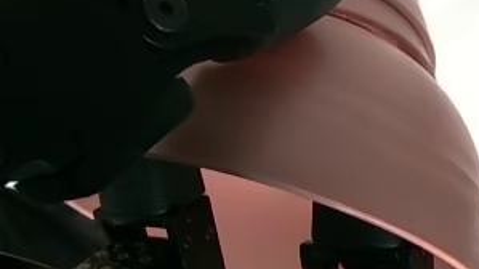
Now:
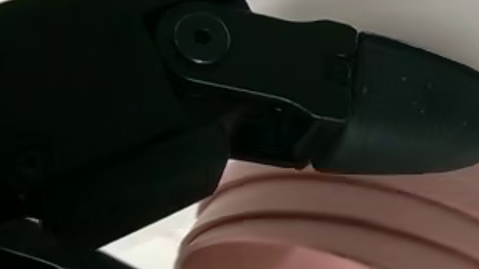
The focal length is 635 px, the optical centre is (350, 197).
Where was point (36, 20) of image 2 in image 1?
on the gripper
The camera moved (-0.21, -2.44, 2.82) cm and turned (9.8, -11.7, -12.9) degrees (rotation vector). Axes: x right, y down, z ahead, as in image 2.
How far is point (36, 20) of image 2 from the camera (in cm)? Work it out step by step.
Match in image 1: it moves with the camera, so can't triangulate
Depth by eye ≈ 7.8 cm
